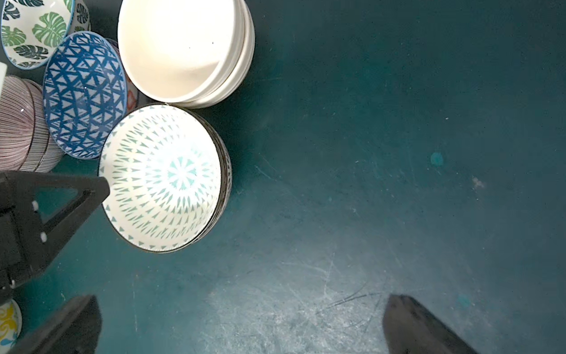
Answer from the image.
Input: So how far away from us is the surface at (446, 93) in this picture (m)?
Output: I'd estimate 0.275 m.
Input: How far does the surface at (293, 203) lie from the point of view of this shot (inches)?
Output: Somewhere near 11.8 in.
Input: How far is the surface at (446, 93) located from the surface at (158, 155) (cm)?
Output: Around 26.3 cm.
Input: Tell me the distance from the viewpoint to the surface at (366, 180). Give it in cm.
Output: The camera is 28.8 cm from the surface at (366, 180).
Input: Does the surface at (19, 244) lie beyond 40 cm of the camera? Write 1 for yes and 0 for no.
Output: 0
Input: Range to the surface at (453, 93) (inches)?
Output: Depth: 10.8 in.
